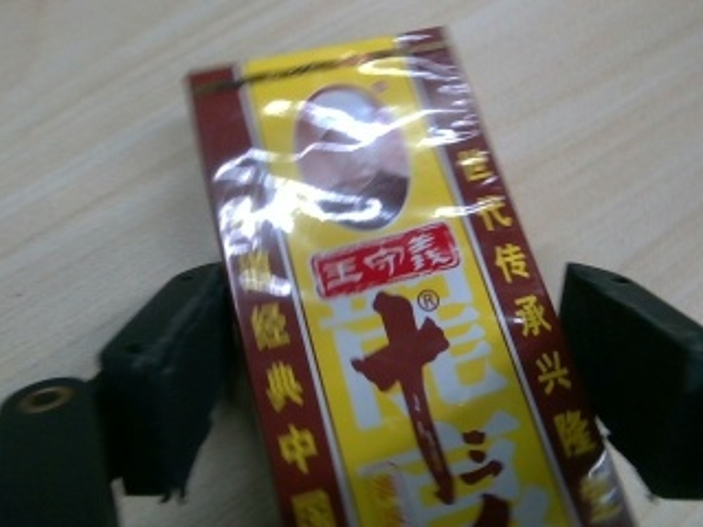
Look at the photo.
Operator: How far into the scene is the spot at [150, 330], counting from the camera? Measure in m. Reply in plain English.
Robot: Seen from the camera, the spot at [150, 330] lies at a depth of 0.067 m.
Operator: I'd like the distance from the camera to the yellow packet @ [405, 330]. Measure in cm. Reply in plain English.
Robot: The range from the camera to the yellow packet @ [405, 330] is 8.8 cm.
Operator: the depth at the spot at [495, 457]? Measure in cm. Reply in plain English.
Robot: The camera is separated from the spot at [495, 457] by 8.3 cm.
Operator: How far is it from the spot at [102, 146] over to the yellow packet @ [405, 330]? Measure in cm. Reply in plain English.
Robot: Measured point to point, the spot at [102, 146] and the yellow packet @ [405, 330] are 9.1 cm apart.
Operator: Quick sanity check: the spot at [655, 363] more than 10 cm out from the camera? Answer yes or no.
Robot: No.
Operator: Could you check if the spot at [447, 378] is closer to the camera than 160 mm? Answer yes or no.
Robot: Yes.
